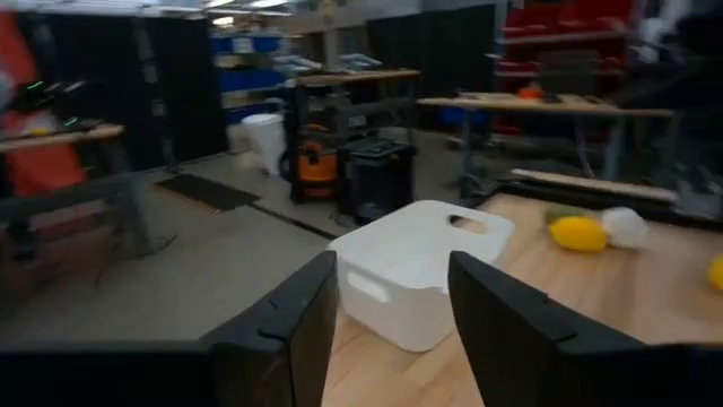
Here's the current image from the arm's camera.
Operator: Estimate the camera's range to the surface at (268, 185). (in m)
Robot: 3.552 meters
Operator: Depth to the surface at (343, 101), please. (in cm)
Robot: 359.8 centimeters
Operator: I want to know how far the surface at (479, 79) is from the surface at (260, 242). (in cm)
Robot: 306.7 centimeters
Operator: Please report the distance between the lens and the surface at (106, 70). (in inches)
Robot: 147.7 inches
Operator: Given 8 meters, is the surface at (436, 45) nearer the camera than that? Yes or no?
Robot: Yes
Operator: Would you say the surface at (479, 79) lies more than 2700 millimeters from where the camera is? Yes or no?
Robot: Yes
